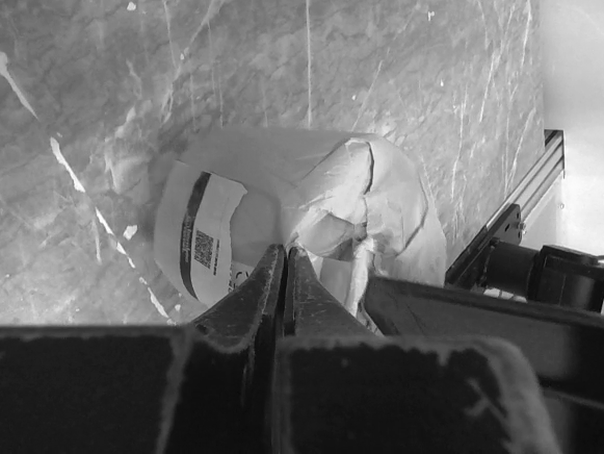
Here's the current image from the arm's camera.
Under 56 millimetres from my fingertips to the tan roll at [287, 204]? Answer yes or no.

Yes

